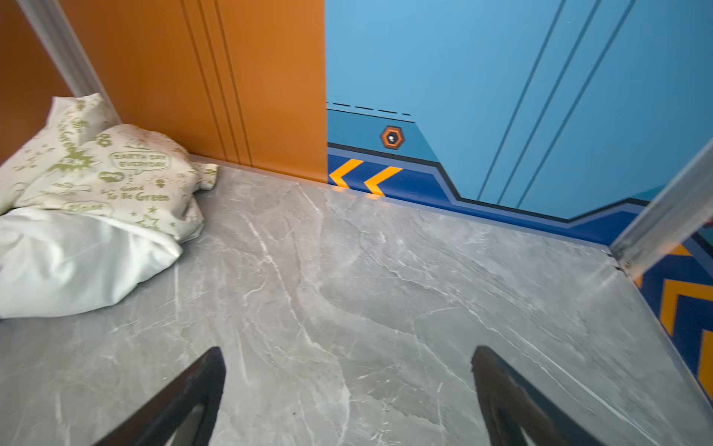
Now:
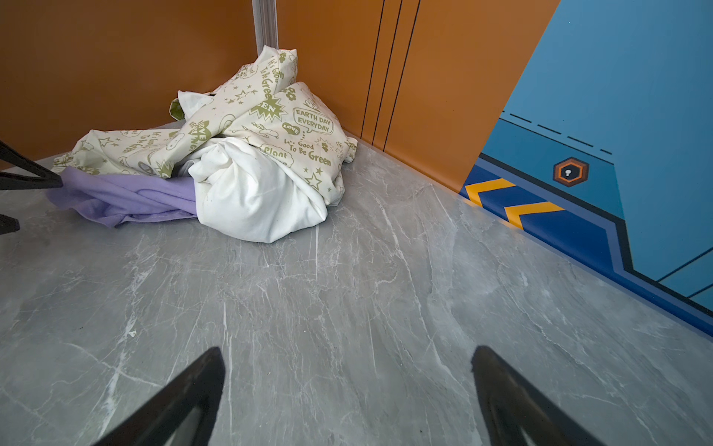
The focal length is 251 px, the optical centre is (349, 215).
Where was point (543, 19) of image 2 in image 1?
[320, 19]
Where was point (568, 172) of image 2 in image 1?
[391, 138]
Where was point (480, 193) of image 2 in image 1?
[343, 176]
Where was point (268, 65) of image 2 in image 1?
[65, 117]
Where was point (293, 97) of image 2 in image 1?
[108, 143]
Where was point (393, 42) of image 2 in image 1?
[214, 63]
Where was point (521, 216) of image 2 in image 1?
[379, 185]
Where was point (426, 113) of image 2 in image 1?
[271, 120]
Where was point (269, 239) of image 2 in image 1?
[111, 300]
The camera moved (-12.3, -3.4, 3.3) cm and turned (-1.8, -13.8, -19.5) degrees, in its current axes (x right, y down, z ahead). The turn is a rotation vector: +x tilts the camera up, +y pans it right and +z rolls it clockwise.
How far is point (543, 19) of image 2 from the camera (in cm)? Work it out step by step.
Match in image 1: (320, 19)
Lens distortion: small, but non-square pixels can throw off triangulation
Estimated depth ≈ 35.5 cm
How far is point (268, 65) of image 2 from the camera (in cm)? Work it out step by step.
Match in image 1: (65, 117)
Lens distortion: small, but non-square pixels can throw off triangulation
Estimated depth ≈ 43.1 cm
